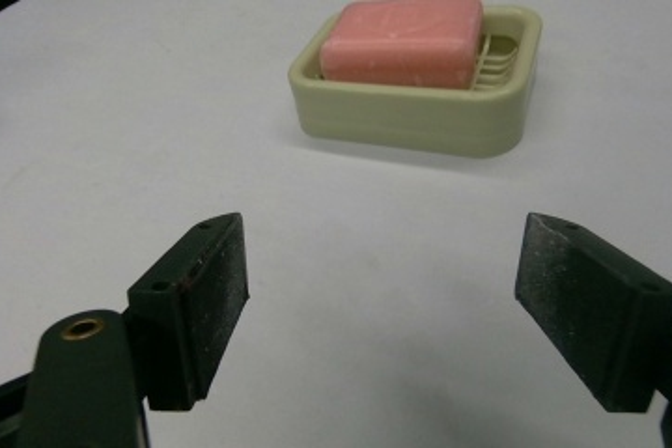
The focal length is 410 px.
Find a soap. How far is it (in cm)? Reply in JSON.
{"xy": [404, 43], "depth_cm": 19.2}
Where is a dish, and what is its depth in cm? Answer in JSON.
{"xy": [420, 112], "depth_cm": 19.0}
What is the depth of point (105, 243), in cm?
21.1
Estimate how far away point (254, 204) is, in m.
0.207
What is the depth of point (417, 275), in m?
0.164
